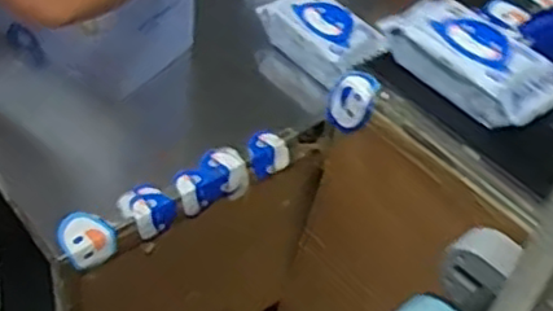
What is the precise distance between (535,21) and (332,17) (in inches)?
14.57

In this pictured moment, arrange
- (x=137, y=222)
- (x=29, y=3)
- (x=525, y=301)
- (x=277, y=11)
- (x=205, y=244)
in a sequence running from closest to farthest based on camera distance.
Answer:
1. (x=525, y=301)
2. (x=29, y=3)
3. (x=137, y=222)
4. (x=205, y=244)
5. (x=277, y=11)

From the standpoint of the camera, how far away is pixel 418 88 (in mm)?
1094

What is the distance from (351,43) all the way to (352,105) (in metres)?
0.14

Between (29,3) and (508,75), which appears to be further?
(508,75)

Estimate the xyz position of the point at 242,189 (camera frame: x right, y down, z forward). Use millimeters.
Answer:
(-48, 47, 1092)

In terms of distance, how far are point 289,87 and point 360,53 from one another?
169mm

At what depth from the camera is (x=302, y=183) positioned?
1.16 m

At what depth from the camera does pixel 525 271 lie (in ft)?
1.75

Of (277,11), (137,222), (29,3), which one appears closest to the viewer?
(29,3)

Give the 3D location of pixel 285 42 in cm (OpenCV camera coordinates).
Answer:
(1.4, -17.7, 122.2)

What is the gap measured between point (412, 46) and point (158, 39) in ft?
1.15

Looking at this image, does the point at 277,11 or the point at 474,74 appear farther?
the point at 277,11

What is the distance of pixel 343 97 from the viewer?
1.08m

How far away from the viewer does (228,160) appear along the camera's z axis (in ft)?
3.50

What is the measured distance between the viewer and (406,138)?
1.06 meters

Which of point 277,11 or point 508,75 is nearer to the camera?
point 508,75

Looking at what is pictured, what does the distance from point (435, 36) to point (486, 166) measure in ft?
0.59

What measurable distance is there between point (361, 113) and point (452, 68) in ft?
0.42

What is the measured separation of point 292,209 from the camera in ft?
3.91

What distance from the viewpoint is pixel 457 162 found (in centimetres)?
98.5

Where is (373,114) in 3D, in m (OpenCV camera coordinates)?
(0.126, -0.055, 1.062)

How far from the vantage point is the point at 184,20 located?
114.3 centimetres
